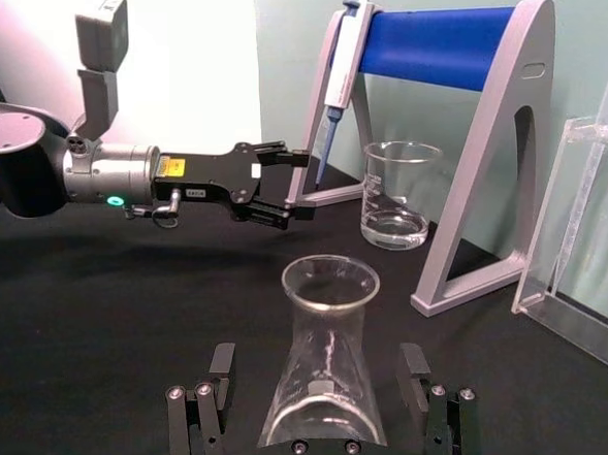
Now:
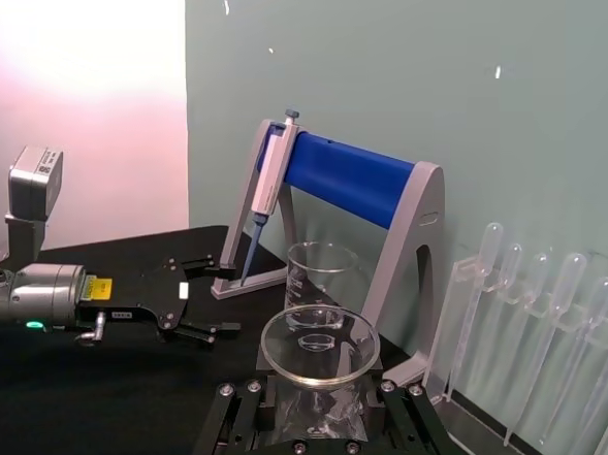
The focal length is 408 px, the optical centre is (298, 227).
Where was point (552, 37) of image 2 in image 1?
out of view
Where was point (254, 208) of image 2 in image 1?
[328, 103]
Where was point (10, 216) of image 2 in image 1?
[82, 67]
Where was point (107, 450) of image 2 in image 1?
[188, 325]
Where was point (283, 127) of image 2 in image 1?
[357, 5]
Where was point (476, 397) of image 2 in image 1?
[588, 297]
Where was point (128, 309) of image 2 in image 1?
[201, 185]
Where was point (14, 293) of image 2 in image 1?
[95, 166]
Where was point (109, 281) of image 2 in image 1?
[182, 161]
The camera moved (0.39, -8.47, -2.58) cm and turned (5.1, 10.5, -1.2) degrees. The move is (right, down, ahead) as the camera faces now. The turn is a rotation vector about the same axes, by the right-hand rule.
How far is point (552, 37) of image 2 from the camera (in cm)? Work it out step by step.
In image 1: out of view, so can't triangulate
Estimated depth ≈ 35.4 cm
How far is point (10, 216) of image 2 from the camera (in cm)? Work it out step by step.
In image 1: (82, 67)
Lens distortion: small
Without the rotation = (82, 67) rotated by (-5.1, -10.5, 1.2) degrees = (-12, 85)
Shift in y = 85 − 216 = -131 px
Pixels from centre = 85 − 227 = -142 px
Depth = (focal length × move down − pixels from centre × move ahead) / shift = (408 × (-8.47) − (-142) × (-2.58)) / (-131) = (-3455.76 − 366.36) / (-131) = -3822.12 / (-131) = 29.2 cm
